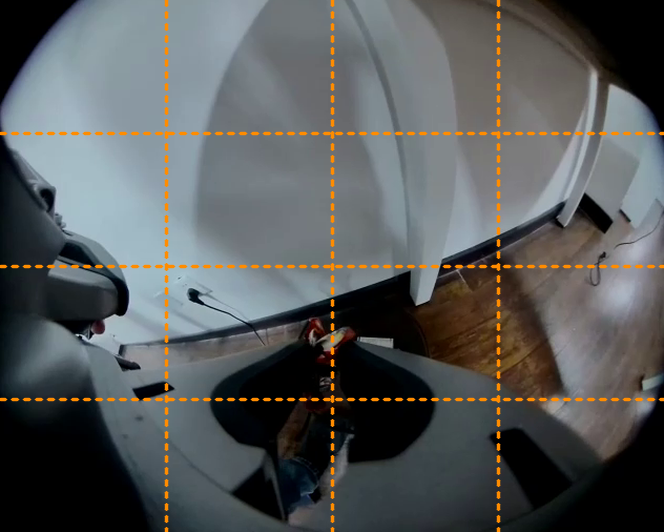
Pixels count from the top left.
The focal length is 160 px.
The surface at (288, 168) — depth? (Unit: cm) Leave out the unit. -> 20.4
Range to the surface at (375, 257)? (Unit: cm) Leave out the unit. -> 38.4
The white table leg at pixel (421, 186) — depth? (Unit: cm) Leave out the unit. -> 18.5
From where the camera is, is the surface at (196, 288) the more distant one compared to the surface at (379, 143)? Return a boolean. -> true
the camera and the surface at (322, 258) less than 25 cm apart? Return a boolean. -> false
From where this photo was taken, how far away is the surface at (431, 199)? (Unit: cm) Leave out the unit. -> 18.8
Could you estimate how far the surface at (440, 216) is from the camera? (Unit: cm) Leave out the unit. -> 20.8
